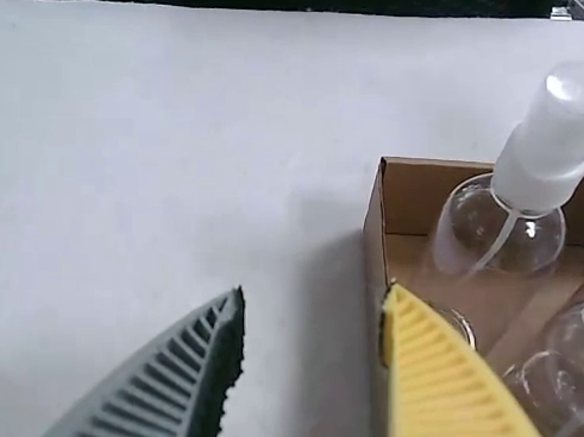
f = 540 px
Give the 3D distance separating the spot at pixel (x=208, y=266) and the spot at pixel (x=282, y=272). [m]
=> 0.038 metres.
Taking the spot at pixel (x=470, y=396) as the closer one, how much farther is the spot at pixel (x=355, y=428) (m)?
=> 0.134 metres.
Need the farther of the spot at pixel (x=444, y=363) and the spot at pixel (x=208, y=266) from the camera.
=> The spot at pixel (x=208, y=266).
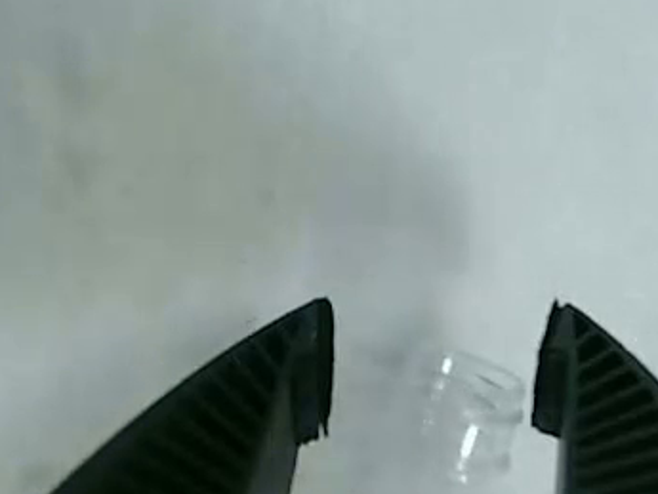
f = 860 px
Give the 3D distance separating the spot at pixel (x=67, y=447) and the spot at pixel (x=428, y=212). [m]
=> 0.075 metres.
Taking the spot at pixel (x=641, y=451) as the closer one, how much farther is the spot at pixel (x=241, y=69) (m)?
=> 0.047 metres.
